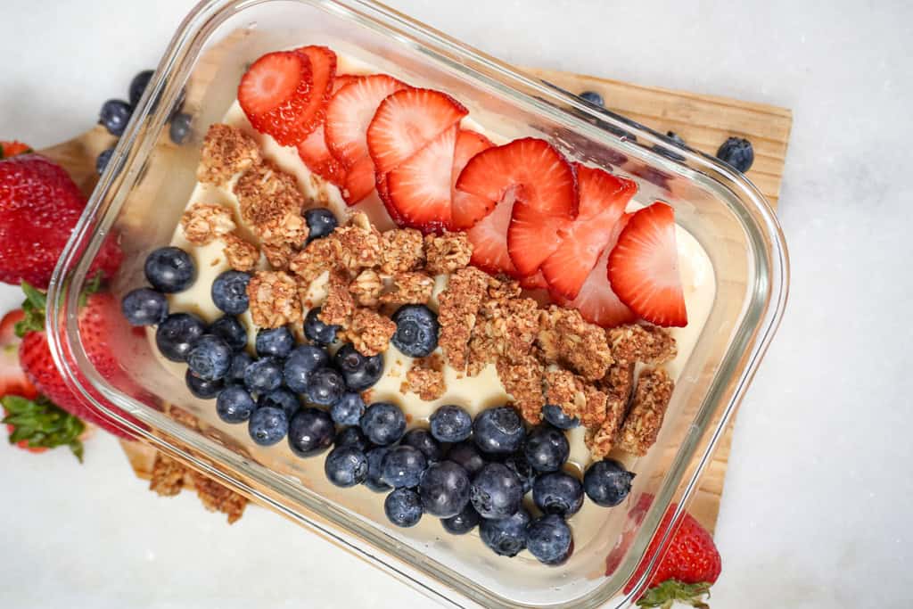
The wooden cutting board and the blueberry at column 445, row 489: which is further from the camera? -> wooden cutting board
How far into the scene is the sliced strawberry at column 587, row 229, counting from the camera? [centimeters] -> 26.3
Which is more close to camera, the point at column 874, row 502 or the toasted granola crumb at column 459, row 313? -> toasted granola crumb at column 459, row 313
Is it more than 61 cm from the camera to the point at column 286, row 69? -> no
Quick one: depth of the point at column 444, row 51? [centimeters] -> 27.1
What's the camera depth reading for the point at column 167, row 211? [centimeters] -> 29.2
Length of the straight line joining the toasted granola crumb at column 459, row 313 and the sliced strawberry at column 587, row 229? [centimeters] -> 4.1
